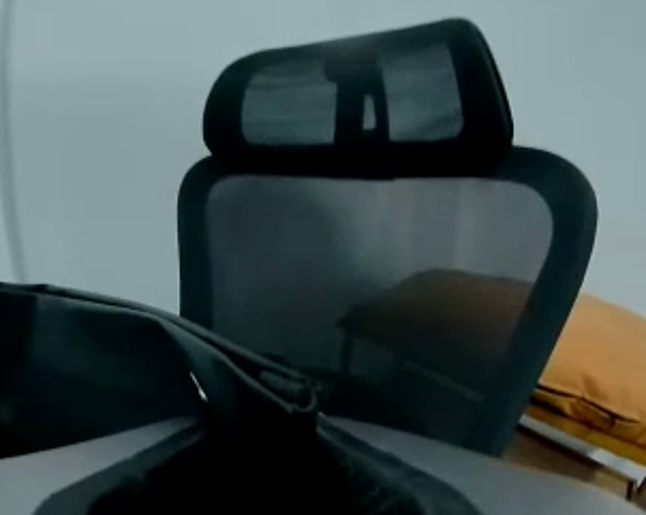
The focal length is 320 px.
How much further from the camera does the spot at [140, 201] appear to be than the spot at [454, 129]? A rough figure will do. Tell me briefly.

That's about 7 inches.

How far is the spot at [37, 41] from me, looking through this camera? A rough figure will do. Tell me briefly.

Estimated at 13 inches.

Give me the range from the camera to the spot at [298, 71]. A rough figure will do. Tell me briefly.

16 inches, roughly.

What depth does the camera see the spot at [426, 184] at? A rough figure will do. Tell me briefly.

I'd estimate 15 inches.

Checking: how far is the spot at [291, 266] from my camera right now? A rough figure will do. Tell me briefly.

Its depth is about 17 inches.

